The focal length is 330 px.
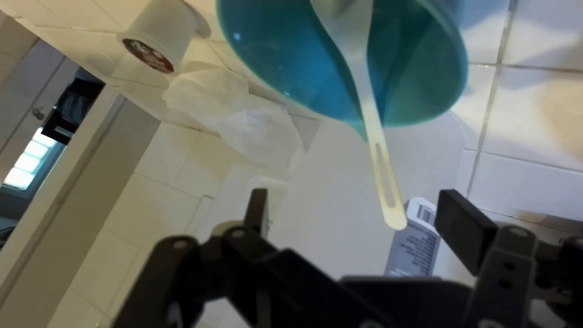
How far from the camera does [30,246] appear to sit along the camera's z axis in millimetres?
674

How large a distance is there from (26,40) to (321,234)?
1682mm

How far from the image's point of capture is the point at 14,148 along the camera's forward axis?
2.723 m

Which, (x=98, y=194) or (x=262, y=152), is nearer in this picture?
(x=262, y=152)

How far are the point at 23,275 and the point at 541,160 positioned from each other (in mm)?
856

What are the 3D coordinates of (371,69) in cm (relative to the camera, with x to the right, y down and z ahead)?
(3.9, -4.7, 16.5)

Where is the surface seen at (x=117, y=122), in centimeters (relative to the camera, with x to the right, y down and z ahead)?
(-38.7, -9.4, 73.9)

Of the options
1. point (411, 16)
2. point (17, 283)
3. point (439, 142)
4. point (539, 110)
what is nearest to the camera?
point (411, 16)

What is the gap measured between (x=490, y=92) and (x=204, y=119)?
0.268m

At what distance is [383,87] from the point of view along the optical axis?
0.531ft

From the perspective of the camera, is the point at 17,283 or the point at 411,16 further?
the point at 17,283

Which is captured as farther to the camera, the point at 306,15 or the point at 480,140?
the point at 480,140

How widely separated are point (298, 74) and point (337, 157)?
0.299 feet

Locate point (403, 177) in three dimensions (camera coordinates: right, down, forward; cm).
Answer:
(7.4, 0.9, 22.3)

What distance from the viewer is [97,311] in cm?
55.2

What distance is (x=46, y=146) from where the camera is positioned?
444.9 cm

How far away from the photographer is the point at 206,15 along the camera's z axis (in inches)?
9.94

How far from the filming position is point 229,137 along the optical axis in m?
0.378

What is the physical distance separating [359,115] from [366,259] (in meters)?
0.093

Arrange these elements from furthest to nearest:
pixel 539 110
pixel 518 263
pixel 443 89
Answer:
pixel 539 110
pixel 443 89
pixel 518 263

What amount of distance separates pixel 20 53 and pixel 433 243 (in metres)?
1.739

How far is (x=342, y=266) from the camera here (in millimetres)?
209

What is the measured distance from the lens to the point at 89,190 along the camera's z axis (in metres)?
0.682
